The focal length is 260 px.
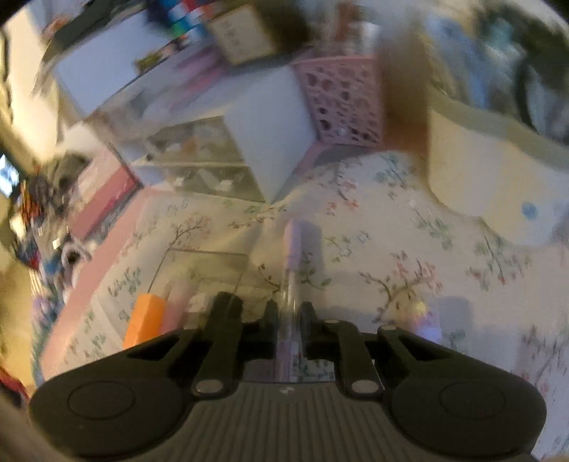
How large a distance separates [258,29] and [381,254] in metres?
0.204

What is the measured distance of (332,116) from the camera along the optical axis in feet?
0.755

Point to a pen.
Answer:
(294, 270)

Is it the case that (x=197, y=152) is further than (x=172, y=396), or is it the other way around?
(x=197, y=152)

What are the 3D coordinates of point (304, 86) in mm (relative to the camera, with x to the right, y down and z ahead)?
(17, -149, 214)

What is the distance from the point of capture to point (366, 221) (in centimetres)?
19.1

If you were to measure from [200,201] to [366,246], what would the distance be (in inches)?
6.84

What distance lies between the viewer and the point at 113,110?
180mm

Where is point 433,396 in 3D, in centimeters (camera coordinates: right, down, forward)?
(3.5, 3.6, 4.9)

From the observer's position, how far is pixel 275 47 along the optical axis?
0.579ft

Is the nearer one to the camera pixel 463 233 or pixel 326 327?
pixel 326 327

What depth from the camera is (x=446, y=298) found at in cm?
13.9

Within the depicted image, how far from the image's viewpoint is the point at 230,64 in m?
0.209

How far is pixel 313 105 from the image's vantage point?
0.748 ft

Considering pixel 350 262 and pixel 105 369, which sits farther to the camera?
pixel 350 262

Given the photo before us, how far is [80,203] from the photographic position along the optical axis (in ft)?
1.396

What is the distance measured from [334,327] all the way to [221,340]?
0.136 feet

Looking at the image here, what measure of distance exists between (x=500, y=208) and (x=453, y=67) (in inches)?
3.62
